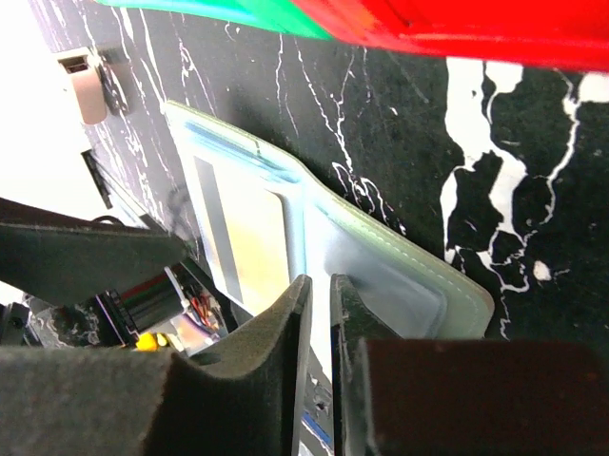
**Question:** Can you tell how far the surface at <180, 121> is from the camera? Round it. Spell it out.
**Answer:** Twenty-one centimetres.

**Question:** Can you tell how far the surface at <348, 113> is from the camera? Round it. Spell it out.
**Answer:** Twelve centimetres.

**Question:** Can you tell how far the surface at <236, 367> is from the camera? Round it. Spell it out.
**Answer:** Seven centimetres.

